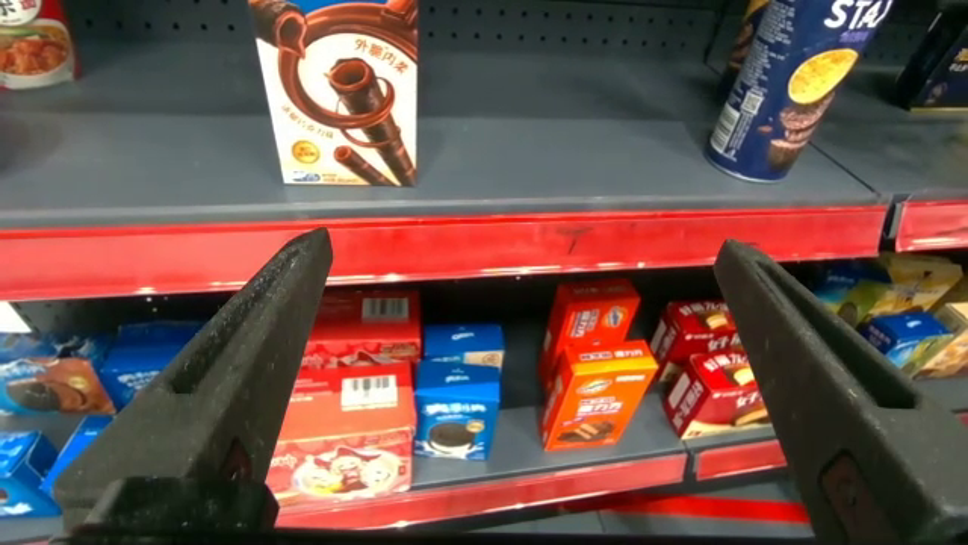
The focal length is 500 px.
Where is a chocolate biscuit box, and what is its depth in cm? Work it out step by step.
Pixel: (338, 46)
Edges: (266, 93), (415, 93)
Size in pixels = 415 − 266 = 149 px
Actual size ≈ 8.4 cm
Distance from the camera = focal length × actual size ÷ size in pixels = 500 × 8.4 ÷ 149 = 28.2 cm
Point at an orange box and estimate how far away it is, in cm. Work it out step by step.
Pixel: (602, 377)
Edges: (549, 400), (645, 390)
Size in pixels = √((645 − 549)² + (400 − 390)²) = 97 px
Actual size ≈ 11.6 cm
Distance from the camera = focal length × actual size ÷ size in pixels = 500 × 11.6 ÷ 97 = 59.8 cm
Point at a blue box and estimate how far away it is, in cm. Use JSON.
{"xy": [459, 386], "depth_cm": 55.8}
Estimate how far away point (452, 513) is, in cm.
64.2
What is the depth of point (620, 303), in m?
0.600
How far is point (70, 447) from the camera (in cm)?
48.7
